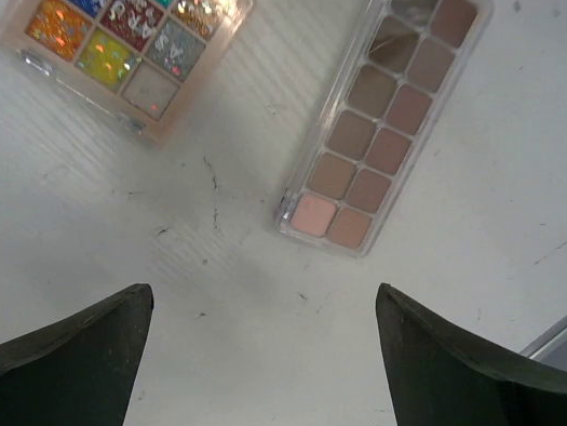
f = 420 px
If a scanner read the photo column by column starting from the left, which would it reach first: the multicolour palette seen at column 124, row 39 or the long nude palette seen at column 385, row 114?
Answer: The multicolour palette
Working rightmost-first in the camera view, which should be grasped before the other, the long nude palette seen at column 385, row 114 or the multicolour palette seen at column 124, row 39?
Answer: The long nude palette
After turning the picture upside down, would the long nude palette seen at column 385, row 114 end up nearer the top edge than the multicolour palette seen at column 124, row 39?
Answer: Yes
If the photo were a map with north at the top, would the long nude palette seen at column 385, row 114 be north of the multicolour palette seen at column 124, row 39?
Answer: No
